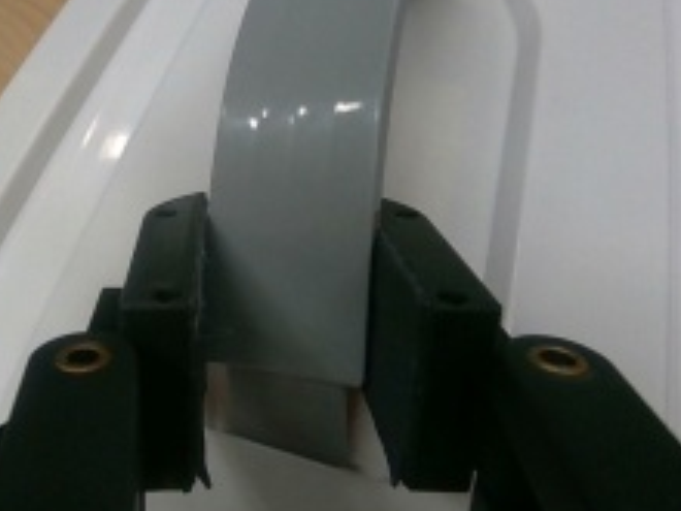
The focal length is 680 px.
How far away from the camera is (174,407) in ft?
0.256

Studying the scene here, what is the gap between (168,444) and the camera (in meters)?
0.080

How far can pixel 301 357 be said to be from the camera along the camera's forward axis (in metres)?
0.107

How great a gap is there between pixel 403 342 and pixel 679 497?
1.31 inches

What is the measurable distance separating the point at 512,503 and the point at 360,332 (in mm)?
33

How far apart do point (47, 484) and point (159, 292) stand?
29 millimetres

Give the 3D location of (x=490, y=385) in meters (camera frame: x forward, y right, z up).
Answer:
(0.081, 0.016, -0.015)

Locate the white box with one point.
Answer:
(645, 85)

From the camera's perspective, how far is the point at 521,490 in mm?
76

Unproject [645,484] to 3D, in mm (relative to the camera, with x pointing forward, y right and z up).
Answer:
(62, 25, -19)

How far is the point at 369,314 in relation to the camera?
0.339 ft

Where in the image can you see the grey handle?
[317, 113]

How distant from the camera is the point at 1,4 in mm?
368

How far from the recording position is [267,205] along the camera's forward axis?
0.350 ft

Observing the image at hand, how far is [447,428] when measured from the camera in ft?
0.280

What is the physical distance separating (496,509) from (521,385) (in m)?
0.014
